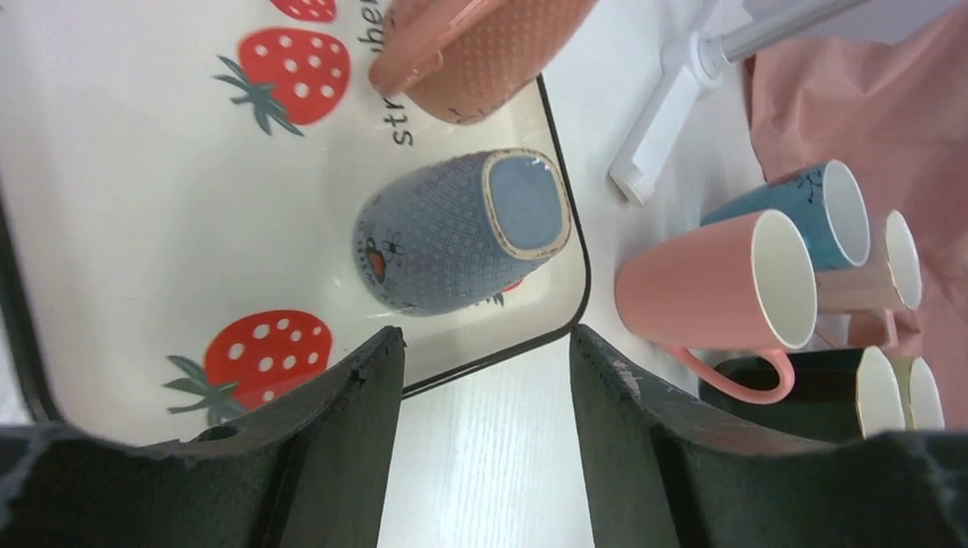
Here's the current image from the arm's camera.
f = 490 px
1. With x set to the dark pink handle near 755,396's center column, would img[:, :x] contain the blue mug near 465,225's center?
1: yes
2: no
1: yes
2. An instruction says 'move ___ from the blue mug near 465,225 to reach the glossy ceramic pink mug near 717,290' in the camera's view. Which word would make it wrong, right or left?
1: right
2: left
2: left
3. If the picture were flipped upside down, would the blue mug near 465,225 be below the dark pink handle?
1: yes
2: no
1: yes
